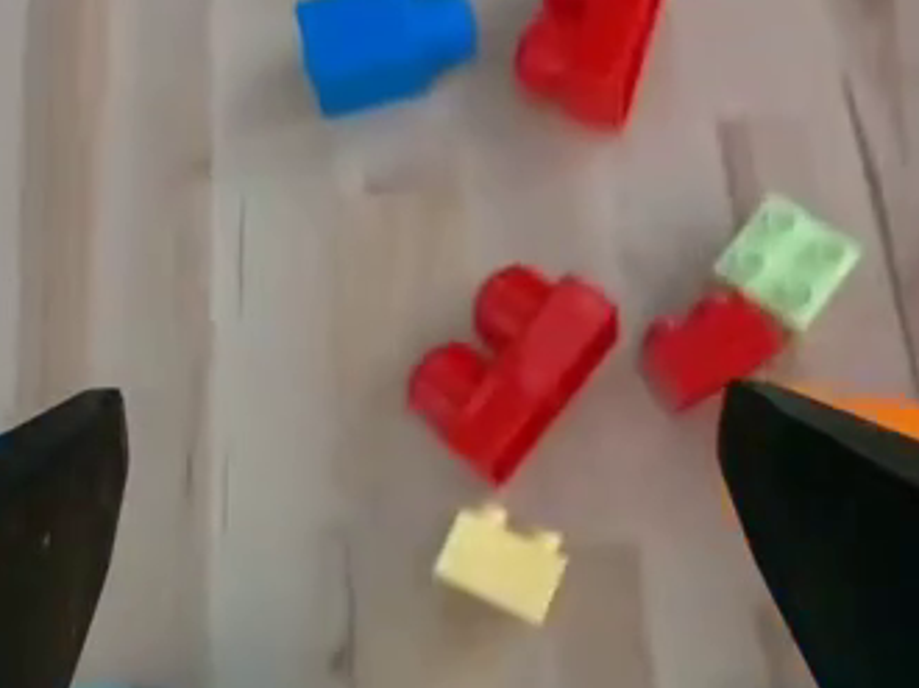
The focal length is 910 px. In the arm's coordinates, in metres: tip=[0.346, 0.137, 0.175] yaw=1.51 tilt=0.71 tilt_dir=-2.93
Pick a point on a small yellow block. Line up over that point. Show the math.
Small yellow block: pixel (499, 564)
Where the gripper would land: (527, 524)
Error right in the picture: about -0.006 m
Error up in the picture: about -0.011 m
Picture right, in the arm's axes = (cos(yaw), sin(yaw)) = (cos(1.51), sin(1.51)) = (0.061, 0.998)
Picture up, in the arm's axes = (-sin(yaw), cos(yaw)) = (-0.998, 0.061)
Move = error right * picture right + error up * picture up = -0.006 * (0.061, 0.998) + (-0.011) * (-0.998, 0.061) = (0.011, -0.007) m
Target = tip + move = (0.346, 0.137) + (0.011, -0.007) = (0.357, 0.130) m
Length of the move = sqrt(0.011^2 + (-0.007)^2) = 0.013 m
Already lined up (within 0.02 m)? 0.013 < 0.02, so yes
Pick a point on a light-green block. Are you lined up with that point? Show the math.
Light-green block: pixel (786, 257)
Where the gripper would land: (527, 524)
Error right in the picture: about 0.082 m
Error up in the picture: about 0.076 m
Picture right, in the arm's axes = (cos(yaw), sin(yaw)) = (cos(1.51), sin(1.51)) = (0.061, 0.998)
Picture up, in the arm's axes = (-sin(yaw), cos(yaw)) = (-0.998, 0.061)
Move = error right * picture right + error up * picture up = 0.082 * (0.061, 0.998) + 0.076 * (-0.998, 0.061) = (-0.071, 0.086) m
Target = tip + move = (0.346, 0.137) + (-0.071, 0.086) = (0.275, 0.223) m
Length of the move = sqrt((-0.071)^2 + 0.086^2) = 0.112 m
Lined up (within 0.02 m)? 0.112 >= 0.02, so no
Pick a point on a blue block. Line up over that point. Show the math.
Blue block: pixel (385, 40)
Where the gripper would land: (527, 524)
Error right in the picture: about -0.036 m
Error up in the picture: about 0.155 m
Picture right, in the arm's axes = (cos(yaw), sin(yaw)) = (cos(1.51), sin(1.51)) = (0.061, 0.998)
Picture up, in the arm's axes = (-sin(yaw), cos(yaw)) = (-0.998, 0.061)
Move = error right * picture right + error up * picture up = -0.036 * (0.061, 0.998) + 0.155 * (-0.998, 0.061) = (-0.157, -0.026) m
Target = tip + move = (0.346, 0.137) + (-0.157, -0.026) = (0.189, 0.111) m
Length of the move = sqrt((-0.157)^2 + (-0.026)^2) = 0.159 m
Already lined up (within 0.02 m)? 0.159 >= 0.02, so no
